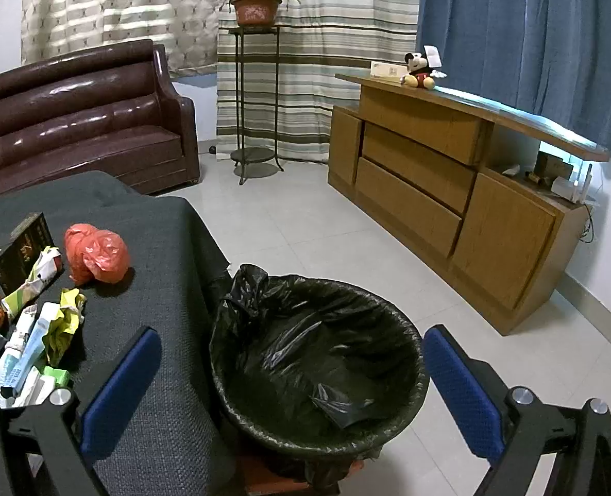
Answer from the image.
Which one's nearer, pixel (34, 207) or pixel (334, 91)?
(A) pixel (334, 91) (B) pixel (34, 207)
B
Taking pixel (395, 320) as the reference, how far behind it is pixel (239, 81) in depth?
(A) 2.53 m (B) 1.36 m
B
How far does the camera sit from pixel (233, 30)?
(A) 1.44 m (B) 2.06 m
A
please estimate depth for pixel (103, 38)
(A) 2.85 m (B) 11.03 m (C) 5.61 m (D) 1.45 m
D
Pixel (406, 31) is how far from the camera?
(A) 1.49 m (B) 3.74 m (C) 0.94 m (D) 2.36 m
A
Work out how far pixel (239, 81) is from pixel (395, 320).
(A) 3.07 m (B) 1.83 m
B
